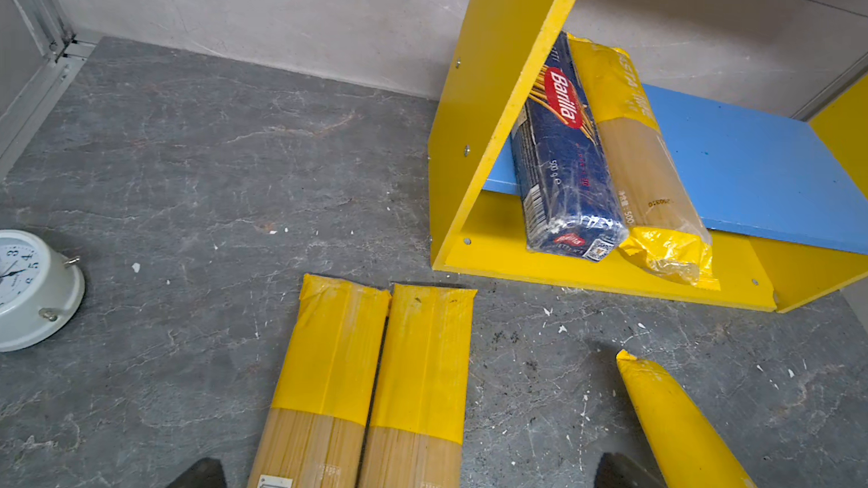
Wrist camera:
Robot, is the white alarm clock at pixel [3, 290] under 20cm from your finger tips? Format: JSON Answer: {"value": false}
